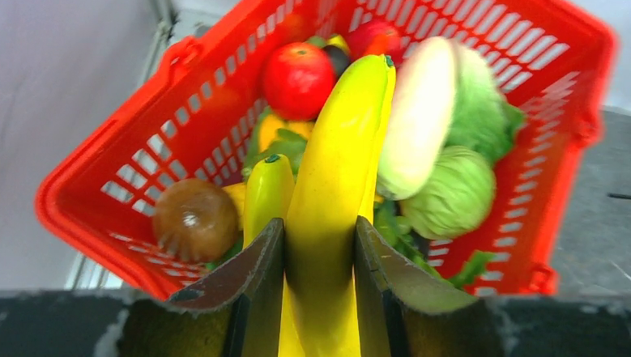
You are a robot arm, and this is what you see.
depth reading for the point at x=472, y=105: 15.2 inches
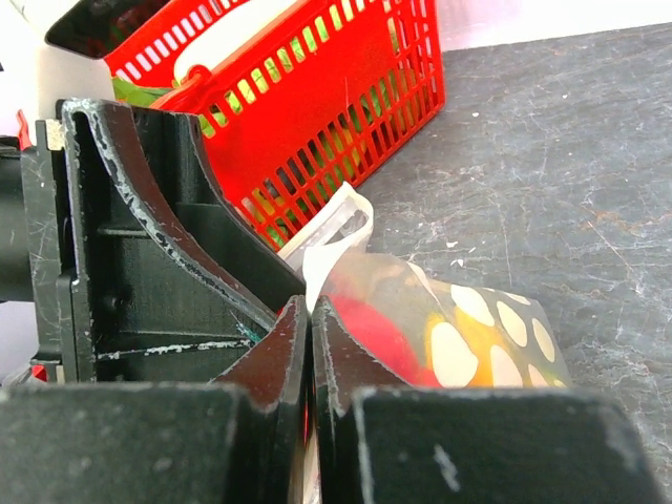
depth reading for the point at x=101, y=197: 5.2 inches
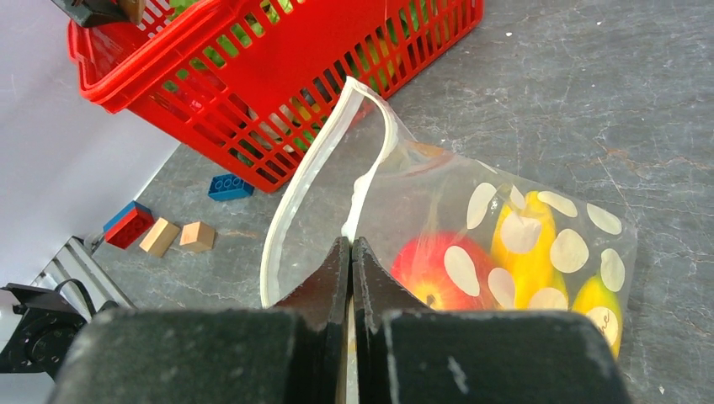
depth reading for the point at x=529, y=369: 1.2 inches
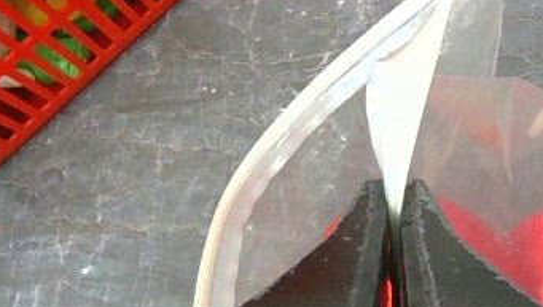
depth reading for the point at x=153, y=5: 19.2 inches
